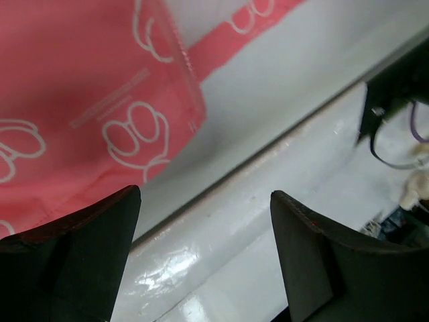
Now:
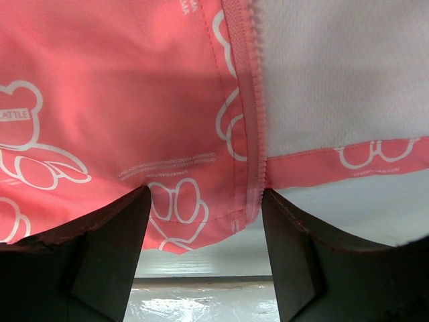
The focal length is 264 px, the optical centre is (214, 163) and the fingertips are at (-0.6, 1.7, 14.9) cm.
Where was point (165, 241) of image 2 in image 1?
[145, 171]
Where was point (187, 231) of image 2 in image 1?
[158, 146]
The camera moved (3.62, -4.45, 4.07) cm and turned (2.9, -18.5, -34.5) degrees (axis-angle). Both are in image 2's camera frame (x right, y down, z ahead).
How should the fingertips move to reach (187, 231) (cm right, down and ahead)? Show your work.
In image 1: (158, 146)
Lens distortion: small
Without the rotation = (158, 146) rotated by (-2.9, 18.5, 34.5) degrees = (255, 155)
Disparity in y = 155 - 231 = -76 px
Pixels from centre = 155 - 163 = -8 px
Depth = (focal length · move down - pixels from centre · move ahead) / disparity = (264 · (-4.45) - (-8) · 4.07) / (-76) = (-1174.8 - (-32.56)) / (-76) = -1142.24 / (-76) = 15.0 cm
Right of the camera = (x - centre x) · depth / focal length = (187 - 214) · 15.0 / 264 = -1.5 cm
Down from the camera = (y - centre y) · depth / focal length = (231 - 163) · 15.0 / 264 = 3.9 cm
From the fingertips = (right, down, depth) - fingertips = (-1.5, 3.9, 15.0) - (-0.6, 1.7, 14.9) = (-0.9, 2.2, 0.1) cm
Between the fingers? maybe
